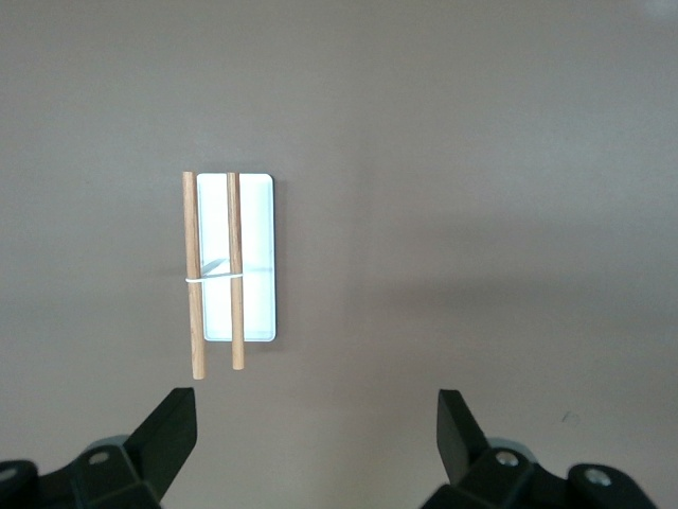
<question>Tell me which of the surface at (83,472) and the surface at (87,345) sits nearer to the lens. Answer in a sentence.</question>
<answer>That's the surface at (83,472).</answer>
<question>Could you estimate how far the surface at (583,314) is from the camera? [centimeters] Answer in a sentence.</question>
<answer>Its depth is about 59.7 centimeters.</answer>
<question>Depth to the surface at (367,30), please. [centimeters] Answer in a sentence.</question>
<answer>That's 53.6 centimeters.</answer>
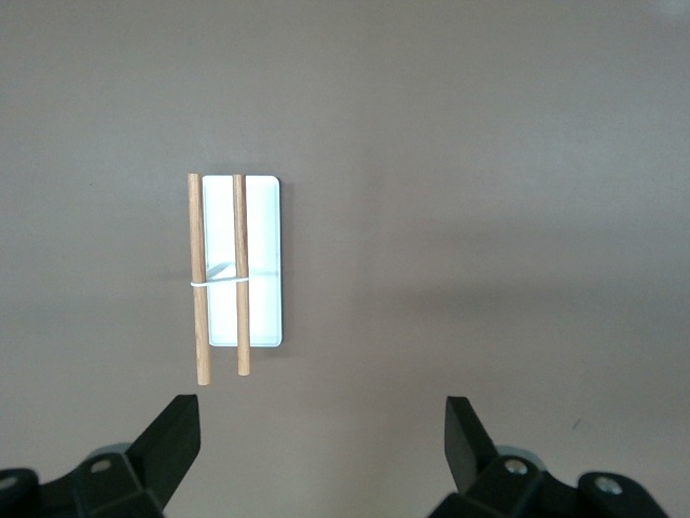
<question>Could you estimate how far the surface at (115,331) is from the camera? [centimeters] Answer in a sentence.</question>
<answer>Its depth is about 59.9 centimeters.</answer>
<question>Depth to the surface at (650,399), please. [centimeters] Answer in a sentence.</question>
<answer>That's 61.6 centimeters.</answer>
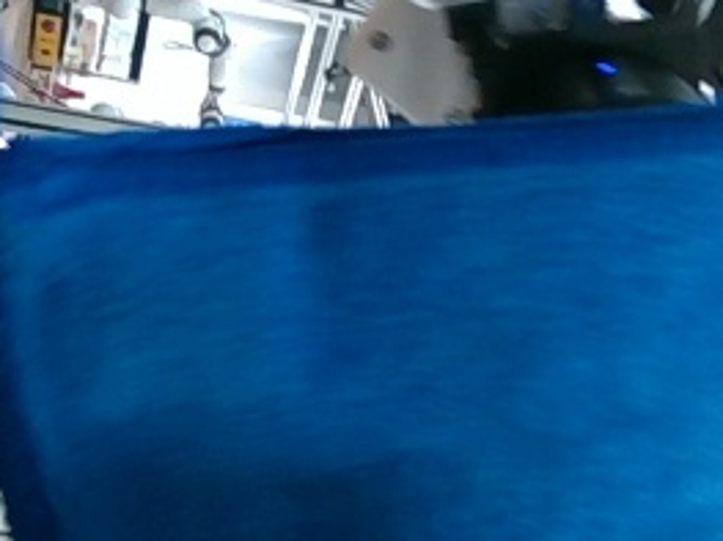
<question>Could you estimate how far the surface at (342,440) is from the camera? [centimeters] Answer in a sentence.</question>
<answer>Its depth is about 13.8 centimeters.</answer>
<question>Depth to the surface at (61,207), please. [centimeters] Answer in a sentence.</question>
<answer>That's 12.5 centimeters.</answer>
